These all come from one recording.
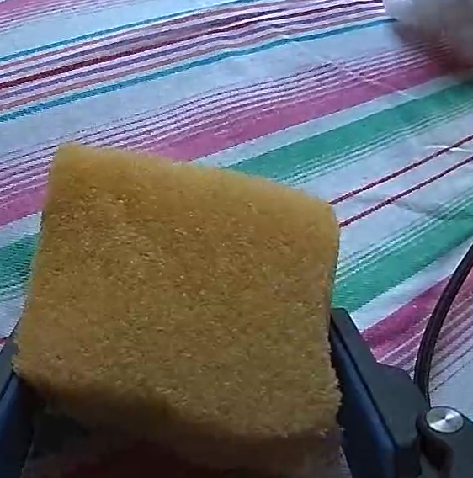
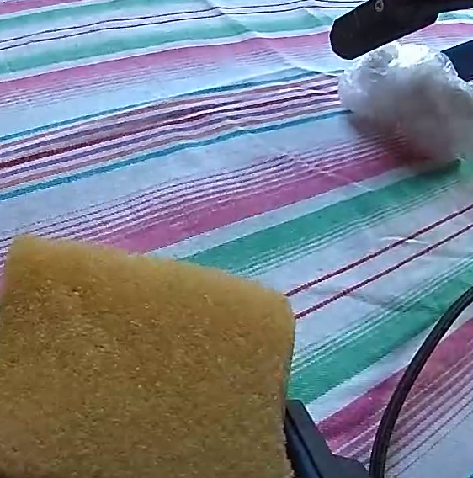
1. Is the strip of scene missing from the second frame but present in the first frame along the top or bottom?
Bottom
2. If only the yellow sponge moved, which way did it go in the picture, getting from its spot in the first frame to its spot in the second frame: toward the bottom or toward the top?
Toward the bottom
